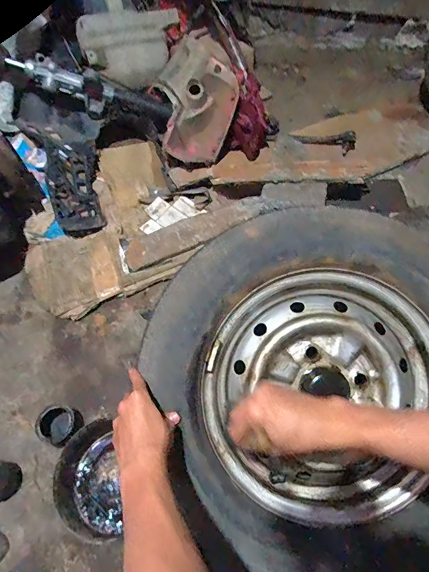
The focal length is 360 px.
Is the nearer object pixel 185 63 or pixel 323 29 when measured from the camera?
pixel 185 63

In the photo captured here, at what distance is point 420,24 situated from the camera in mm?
1350

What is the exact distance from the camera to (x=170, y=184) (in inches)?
42.75

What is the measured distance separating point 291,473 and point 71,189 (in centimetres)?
88.5

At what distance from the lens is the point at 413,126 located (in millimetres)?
1199

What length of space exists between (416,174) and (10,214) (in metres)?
1.12

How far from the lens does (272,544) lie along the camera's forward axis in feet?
1.61

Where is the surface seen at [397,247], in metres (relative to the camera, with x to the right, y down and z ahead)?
(0.269, -0.056, 0.527)

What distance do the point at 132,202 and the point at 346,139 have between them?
2.179 feet

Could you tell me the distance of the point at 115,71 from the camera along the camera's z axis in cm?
103.1

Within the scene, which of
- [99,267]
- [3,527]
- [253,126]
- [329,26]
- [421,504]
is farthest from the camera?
[329,26]

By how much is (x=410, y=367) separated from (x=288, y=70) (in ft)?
4.26

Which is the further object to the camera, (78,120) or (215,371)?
(78,120)

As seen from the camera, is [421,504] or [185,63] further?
[185,63]

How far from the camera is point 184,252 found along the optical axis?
36.22 inches

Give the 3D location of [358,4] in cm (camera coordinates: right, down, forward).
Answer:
(55.0, -107.5, 137.0)

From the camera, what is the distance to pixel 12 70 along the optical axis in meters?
1.01

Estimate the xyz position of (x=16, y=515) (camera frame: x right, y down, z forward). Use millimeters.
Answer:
(-365, 421, 660)

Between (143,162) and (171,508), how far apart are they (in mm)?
959

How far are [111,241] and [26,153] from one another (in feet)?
1.33

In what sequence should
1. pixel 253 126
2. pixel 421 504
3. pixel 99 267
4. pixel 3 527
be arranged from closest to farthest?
pixel 421 504 → pixel 3 527 → pixel 99 267 → pixel 253 126

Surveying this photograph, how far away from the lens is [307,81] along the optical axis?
141.7 centimetres

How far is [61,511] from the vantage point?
23.36 inches
